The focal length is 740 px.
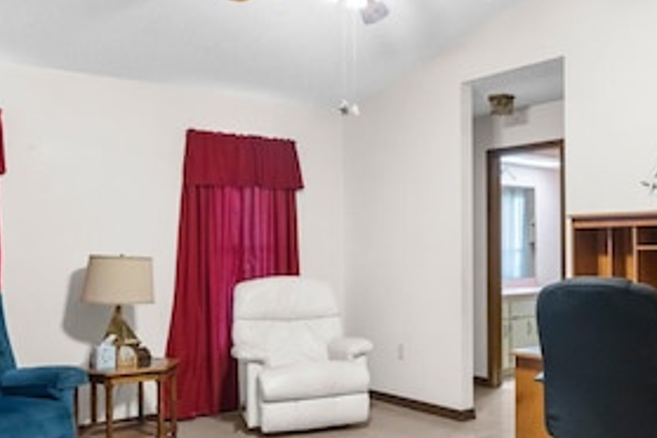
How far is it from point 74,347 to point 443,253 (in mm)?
2557

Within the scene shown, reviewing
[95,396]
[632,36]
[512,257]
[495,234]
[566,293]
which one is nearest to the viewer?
[566,293]

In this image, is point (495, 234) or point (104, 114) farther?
point (495, 234)

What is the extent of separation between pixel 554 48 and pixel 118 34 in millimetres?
2624

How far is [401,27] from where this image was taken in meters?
4.79

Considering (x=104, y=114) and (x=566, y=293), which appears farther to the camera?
(x=104, y=114)

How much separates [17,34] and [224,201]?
6.01 ft

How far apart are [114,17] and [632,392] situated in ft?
11.3

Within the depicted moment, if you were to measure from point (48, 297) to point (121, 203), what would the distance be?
2.58 feet

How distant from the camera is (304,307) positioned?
5.45 m

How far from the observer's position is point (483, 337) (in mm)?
6332

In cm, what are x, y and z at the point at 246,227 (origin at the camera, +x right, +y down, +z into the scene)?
(-61, 6, 576)

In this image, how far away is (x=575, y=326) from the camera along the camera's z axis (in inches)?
106

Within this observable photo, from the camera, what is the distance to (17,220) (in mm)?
4889

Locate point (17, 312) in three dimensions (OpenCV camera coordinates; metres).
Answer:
(-1.93, 0.59, 4.88)

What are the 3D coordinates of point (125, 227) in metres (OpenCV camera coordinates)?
(-1.38, 0.06, 5.31)

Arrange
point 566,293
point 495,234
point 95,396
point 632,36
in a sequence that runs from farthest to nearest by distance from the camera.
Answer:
point 495,234 > point 95,396 > point 632,36 > point 566,293

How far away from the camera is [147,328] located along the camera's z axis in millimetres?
5369

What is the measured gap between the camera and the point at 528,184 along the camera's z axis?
26.1 ft

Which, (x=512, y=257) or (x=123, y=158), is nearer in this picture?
(x=123, y=158)

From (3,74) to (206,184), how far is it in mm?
1481

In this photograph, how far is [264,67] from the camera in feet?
17.1

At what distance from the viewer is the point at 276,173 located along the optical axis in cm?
587
